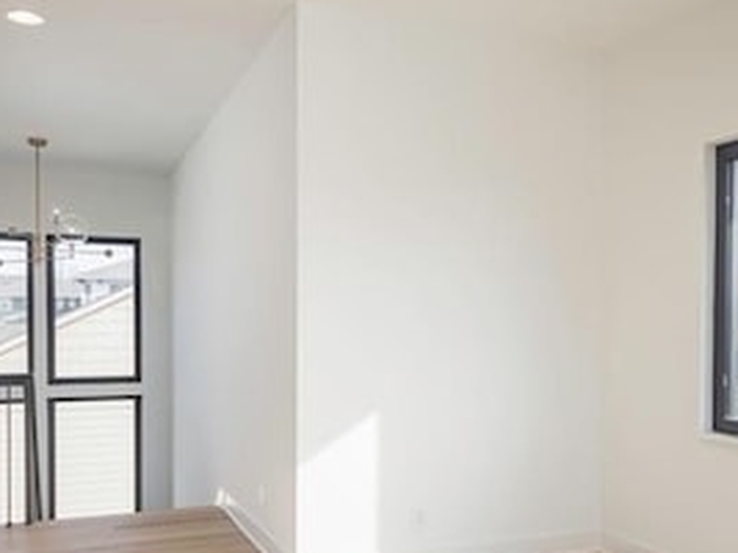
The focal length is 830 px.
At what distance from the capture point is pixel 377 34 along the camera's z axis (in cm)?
433

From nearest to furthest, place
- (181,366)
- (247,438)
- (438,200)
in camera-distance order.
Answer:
(438,200), (247,438), (181,366)

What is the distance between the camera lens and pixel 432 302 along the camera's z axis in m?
4.39

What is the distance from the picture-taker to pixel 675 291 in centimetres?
412

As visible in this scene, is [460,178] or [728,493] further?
[460,178]

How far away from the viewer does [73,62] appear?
520 centimetres

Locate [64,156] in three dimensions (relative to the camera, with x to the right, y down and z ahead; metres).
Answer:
(-2.79, -1.08, 8.02)

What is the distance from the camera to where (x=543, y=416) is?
14.9 ft

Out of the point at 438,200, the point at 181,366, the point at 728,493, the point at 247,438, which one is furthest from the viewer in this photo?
the point at 181,366

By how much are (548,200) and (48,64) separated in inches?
122

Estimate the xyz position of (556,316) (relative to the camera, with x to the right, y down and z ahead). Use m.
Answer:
(1.07, 0.23, 4.60)

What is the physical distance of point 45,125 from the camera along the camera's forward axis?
6.83 m

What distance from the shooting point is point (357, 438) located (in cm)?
419

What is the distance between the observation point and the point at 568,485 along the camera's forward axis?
15.0 ft

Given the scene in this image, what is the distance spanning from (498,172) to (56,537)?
3.44m

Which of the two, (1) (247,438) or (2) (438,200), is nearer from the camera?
(2) (438,200)

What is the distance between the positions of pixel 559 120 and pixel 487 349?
136 cm

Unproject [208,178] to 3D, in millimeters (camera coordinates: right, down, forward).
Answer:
(-1239, -749, 6698)

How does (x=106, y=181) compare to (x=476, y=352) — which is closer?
(x=476, y=352)

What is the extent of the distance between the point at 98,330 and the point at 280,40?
513 centimetres

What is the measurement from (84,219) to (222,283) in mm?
3060

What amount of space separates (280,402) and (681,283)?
2.17 meters

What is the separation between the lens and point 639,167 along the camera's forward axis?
4431mm
